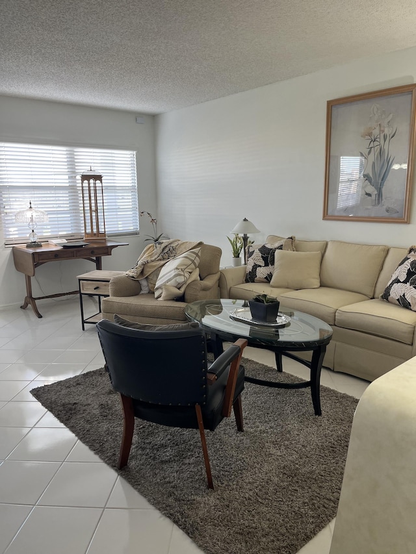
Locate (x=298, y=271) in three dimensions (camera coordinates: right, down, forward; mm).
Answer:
(827, -53, 3760)

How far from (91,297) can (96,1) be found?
3.66 m

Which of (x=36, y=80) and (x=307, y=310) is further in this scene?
(x=36, y=80)

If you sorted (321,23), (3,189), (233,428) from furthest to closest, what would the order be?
(3,189) → (321,23) → (233,428)

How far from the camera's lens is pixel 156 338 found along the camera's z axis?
1.68 meters

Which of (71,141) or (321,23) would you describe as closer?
(321,23)

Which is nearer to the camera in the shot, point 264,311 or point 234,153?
point 264,311

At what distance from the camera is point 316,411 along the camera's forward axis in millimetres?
2504

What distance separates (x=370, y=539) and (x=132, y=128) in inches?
224

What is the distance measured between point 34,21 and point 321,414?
10.2ft

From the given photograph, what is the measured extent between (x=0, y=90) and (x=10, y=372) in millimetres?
3096

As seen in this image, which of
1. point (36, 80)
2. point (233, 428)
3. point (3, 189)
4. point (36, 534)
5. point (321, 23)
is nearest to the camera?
point (36, 534)

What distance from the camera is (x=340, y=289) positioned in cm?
367

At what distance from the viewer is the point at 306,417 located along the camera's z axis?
248 cm

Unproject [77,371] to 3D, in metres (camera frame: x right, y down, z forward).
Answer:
(-1.01, 0.74, 3.19)

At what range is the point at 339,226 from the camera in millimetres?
3998

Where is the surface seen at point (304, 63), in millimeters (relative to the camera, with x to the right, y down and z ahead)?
(870, -1922, 3715)

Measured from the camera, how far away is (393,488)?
1.15 meters

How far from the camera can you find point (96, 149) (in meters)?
5.58

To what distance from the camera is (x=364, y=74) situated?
11.9 feet

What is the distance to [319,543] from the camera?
5.25ft

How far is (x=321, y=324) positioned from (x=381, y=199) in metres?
1.58

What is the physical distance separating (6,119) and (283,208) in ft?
10.9
